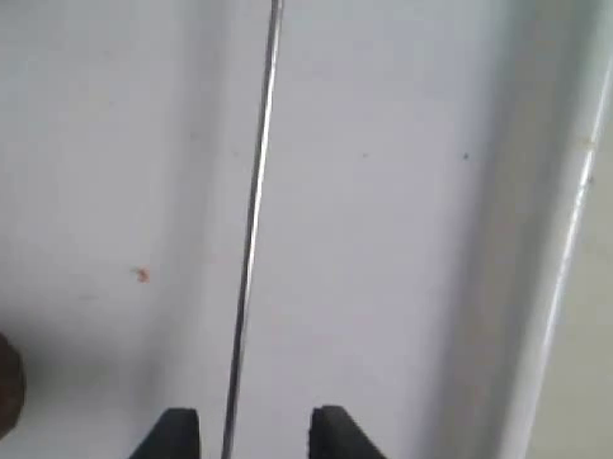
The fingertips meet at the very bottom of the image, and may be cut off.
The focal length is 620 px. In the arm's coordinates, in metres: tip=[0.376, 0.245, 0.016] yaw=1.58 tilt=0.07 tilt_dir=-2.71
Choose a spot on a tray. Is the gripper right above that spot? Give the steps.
Tray: pixel (433, 142)
Where the gripper would land: (258, 381)
Gap right in the image ≈ 0.037 m
Gap up in the image ≈ 0.058 m
Image right, in the arm's axes = (cos(yaw), sin(yaw)) = (cos(1.58), sin(1.58)) = (-0.009, 1.000)
Image up, in the arm's axes = (-sin(yaw), cos(yaw)) = (-1.000, -0.009)
Move = gap right × image right + gap up × image up = 0.037 × (-0.009, 1.000) + 0.058 × (-1.000, -0.009) = (-0.058, 0.036) m
New position = tip + move = (0.376, 0.245) + (-0.058, 0.036) = (0.318, 0.281) m
Length of the move = √((-0.058)² + 0.036²) = 0.068 m
Lined up (within 0.02 m)? 0.068 ≥ 0.02, so no
